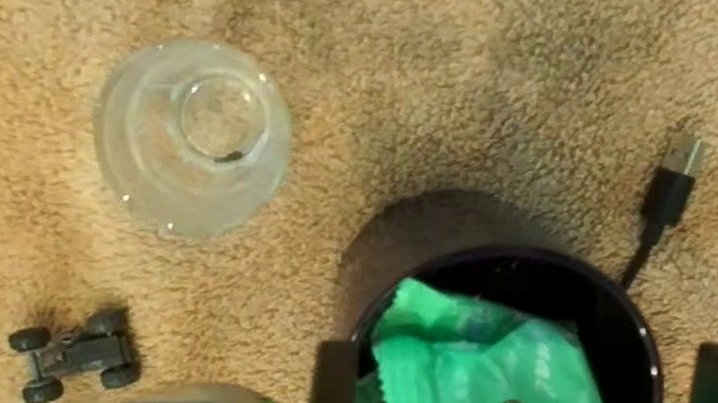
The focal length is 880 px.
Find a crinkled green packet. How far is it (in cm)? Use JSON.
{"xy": [499, 401], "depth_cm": 19.1}
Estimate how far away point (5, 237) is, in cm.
29.2
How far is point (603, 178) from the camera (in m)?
0.29
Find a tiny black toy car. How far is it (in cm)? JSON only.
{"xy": [75, 353], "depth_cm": 29.3}
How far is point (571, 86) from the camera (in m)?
0.28
